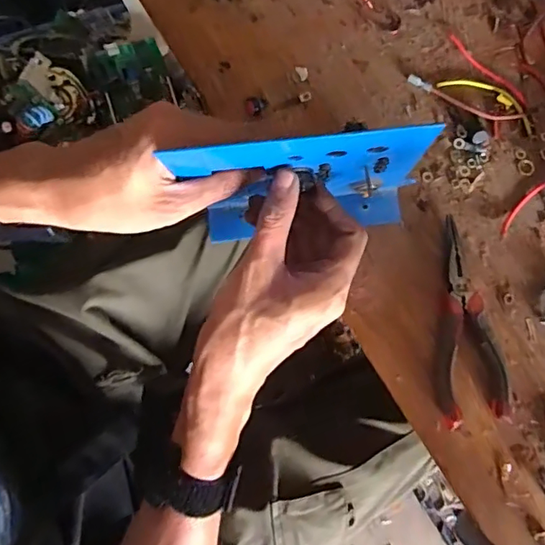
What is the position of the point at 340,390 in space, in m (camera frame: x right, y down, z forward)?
(0.082, 0.125, 0.583)

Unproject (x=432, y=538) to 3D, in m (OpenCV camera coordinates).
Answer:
(0.316, 0.493, 1.014)

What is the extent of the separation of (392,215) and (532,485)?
22.1cm

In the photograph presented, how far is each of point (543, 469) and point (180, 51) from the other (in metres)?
0.452

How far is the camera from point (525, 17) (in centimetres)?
43.0

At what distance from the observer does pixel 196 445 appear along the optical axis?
1.034 feet

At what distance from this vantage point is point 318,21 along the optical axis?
439mm

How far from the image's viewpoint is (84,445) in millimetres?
477

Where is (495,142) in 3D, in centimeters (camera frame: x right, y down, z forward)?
(19.9, -11.7, 40.9)

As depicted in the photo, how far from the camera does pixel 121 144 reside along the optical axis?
0.962 feet

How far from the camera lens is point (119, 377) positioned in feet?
1.751

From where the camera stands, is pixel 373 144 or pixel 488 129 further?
pixel 488 129

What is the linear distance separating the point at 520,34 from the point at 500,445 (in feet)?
1.199

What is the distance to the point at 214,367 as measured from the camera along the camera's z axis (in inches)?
12.20

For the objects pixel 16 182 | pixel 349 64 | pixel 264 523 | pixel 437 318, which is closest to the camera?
pixel 16 182

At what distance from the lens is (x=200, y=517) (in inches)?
12.77

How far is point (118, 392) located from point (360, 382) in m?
0.255

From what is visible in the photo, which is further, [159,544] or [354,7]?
[354,7]

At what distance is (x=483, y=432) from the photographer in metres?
0.374

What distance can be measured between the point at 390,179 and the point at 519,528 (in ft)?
0.849

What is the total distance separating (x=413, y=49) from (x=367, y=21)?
0.053 m

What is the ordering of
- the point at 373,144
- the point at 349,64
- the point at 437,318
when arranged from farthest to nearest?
the point at 349,64
the point at 437,318
the point at 373,144
